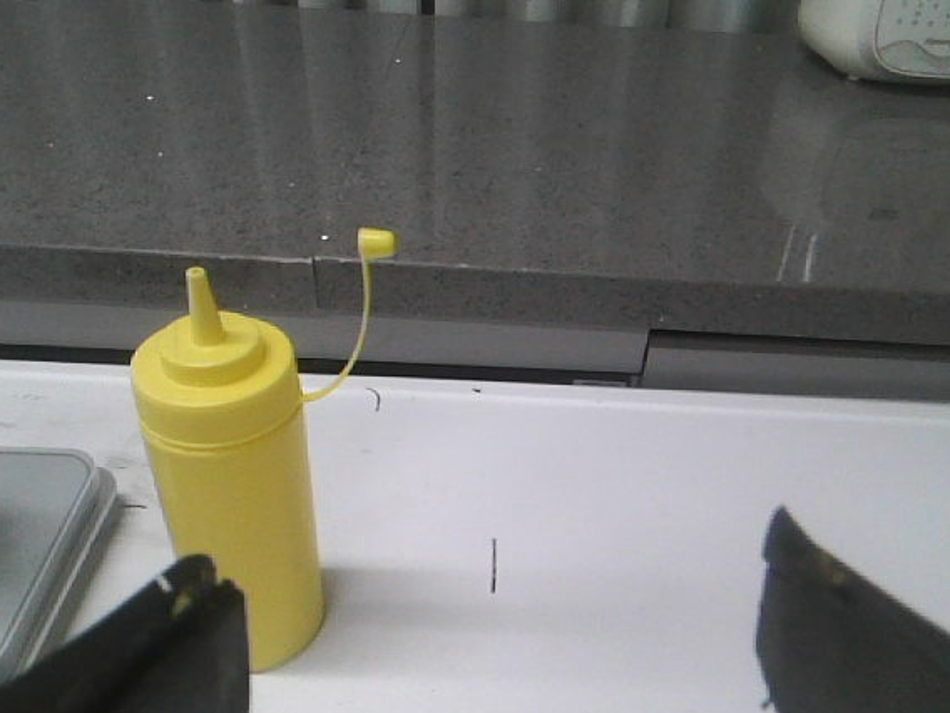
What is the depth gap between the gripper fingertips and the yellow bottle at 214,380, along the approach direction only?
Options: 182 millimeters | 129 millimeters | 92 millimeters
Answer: 182 millimeters
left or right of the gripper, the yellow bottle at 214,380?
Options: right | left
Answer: left
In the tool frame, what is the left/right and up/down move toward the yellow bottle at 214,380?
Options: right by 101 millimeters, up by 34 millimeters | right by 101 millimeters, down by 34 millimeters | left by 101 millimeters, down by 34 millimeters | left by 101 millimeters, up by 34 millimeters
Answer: left by 101 millimeters, down by 34 millimeters
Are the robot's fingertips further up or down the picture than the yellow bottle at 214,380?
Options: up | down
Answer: down
